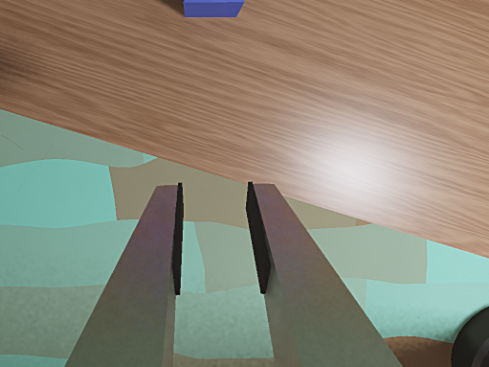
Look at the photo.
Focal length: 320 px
<question>State the lateral offset of pixel (15, 324) with respect to the gripper tips. No need to be exact. Answer in a sentence.</question>
<answer>Relative to the jaws, the side-to-side position of pixel (15, 324) is 0.14 metres left.</answer>
<question>How far must the jaws travel forward to reach the level of pixel (391, 300)? No need to be exact. Answer in a sentence.</question>
<answer>Only counting the approach direction, pixel (391, 300) is forward of the fingertip plane by 0.06 metres.</answer>
<question>right of the claw: pixel (391, 300)?</question>
<answer>Yes</answer>
<question>Pixel (15, 324): still ahead of the fingertips after they advance 0.02 metres in the direction they face?</question>
<answer>Yes</answer>
